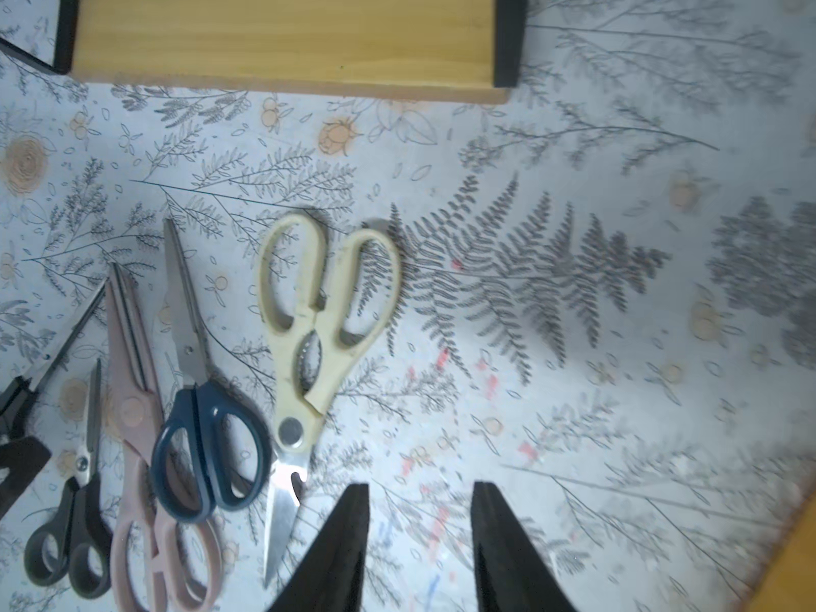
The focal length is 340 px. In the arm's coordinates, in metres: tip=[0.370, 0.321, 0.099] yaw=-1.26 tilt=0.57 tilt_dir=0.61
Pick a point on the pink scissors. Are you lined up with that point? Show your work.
Pink scissors: at (136, 411)
Going straight down, the gripper lands at: (451, 422)
Gap right in the image ~ -0.190 m
Gap up in the image ~ -0.002 m
Image right, in the arm's axes = (cos(yaw), sin(yaw)) = (cos(-1.26), sin(-1.26)) = (0.306, -0.952)
Image up, in the arm's axes = (-sin(yaw), cos(yaw)) = (0.952, 0.306)
Move = gap right * image right + gap up * image up = -0.190 * (0.306, -0.952) + (-0.002) * (0.952, 0.306) = (-0.060, 0.180) m
Target = tip + move = (0.370, 0.321) + (-0.060, 0.180) = (0.310, 0.501) m
Distance to move = sqrt((-0.060)**2 + 0.180**2) = 0.190 m
Lined up (within 0.02 m)? 0.190 >= 0.02, so no
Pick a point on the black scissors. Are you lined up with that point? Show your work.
Black scissors: at (75, 528)
Going straight down, the gripper lands at: (451, 422)
Gap right in the image ~ -0.235 m
Gap up in the image ~ -0.072 m
Image right, in the arm's axes = (cos(yaw), sin(yaw)) = (cos(-1.26), sin(-1.26)) = (0.306, -0.952)
Image up, in the arm's axes = (-sin(yaw), cos(yaw)) = (0.952, 0.306)
Move = gap right * image right + gap up * image up = -0.235 * (0.306, -0.952) + (-0.072) * (0.952, 0.306) = (-0.140, 0.202) m
Target = tip + move = (0.370, 0.321) + (-0.140, 0.202) = (0.230, 0.523) m
Distance to move = sqrt((-0.140)**2 + 0.202**2) = 0.246 m
Lined up (within 0.02 m)? 0.246 >= 0.02, so no
